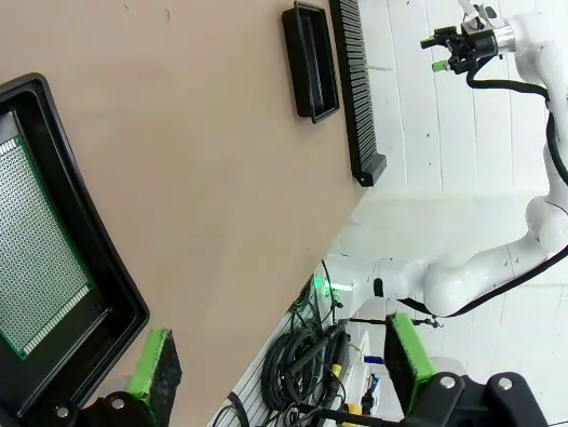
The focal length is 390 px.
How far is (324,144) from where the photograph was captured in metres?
0.687

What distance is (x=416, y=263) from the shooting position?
1.028 meters

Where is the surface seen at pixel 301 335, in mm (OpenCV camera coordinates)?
(41, 289, 895)

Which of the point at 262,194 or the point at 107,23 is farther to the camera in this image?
the point at 262,194

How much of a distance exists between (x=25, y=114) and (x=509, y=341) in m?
2.741

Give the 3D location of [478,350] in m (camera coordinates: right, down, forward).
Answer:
(1.314, 0.933, 2.305)

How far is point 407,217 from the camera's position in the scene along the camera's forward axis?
6.651 feet

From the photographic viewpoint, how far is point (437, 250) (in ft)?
6.550

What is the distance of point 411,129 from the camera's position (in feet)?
6.376

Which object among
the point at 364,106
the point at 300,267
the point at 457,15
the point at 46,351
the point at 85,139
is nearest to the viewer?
the point at 46,351

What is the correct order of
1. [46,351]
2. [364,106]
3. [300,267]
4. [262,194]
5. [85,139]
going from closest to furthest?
[46,351] < [85,139] < [262,194] < [300,267] < [364,106]

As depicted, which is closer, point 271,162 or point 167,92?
point 167,92

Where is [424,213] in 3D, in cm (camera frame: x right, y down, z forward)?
(74.4, 0.1, 197.6)

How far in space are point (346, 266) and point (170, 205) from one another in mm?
799

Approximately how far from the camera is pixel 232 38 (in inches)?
16.38

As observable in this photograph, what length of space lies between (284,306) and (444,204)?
63.78 inches

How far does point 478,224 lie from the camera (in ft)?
6.122

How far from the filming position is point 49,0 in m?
0.205

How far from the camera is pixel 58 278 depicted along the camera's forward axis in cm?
22.9

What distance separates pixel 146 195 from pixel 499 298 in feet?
7.823

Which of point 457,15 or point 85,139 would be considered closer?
point 85,139

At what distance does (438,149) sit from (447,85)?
34.0 centimetres

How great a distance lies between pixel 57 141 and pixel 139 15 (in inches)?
5.93
